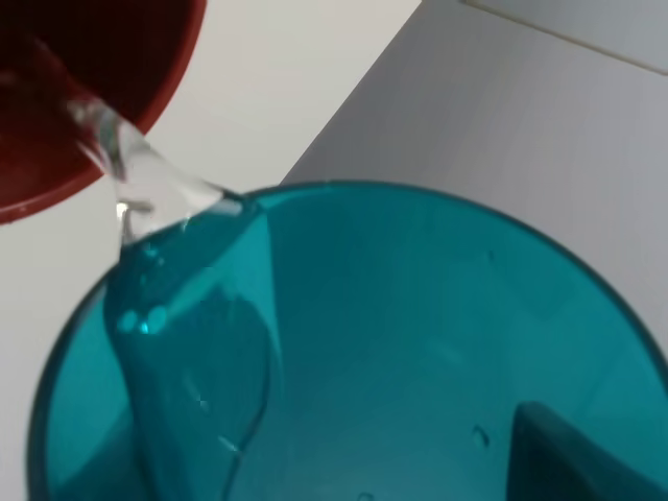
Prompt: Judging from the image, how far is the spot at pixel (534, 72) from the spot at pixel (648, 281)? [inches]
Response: 6.3 inches

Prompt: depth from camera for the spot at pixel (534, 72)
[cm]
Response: 44.6 centimeters

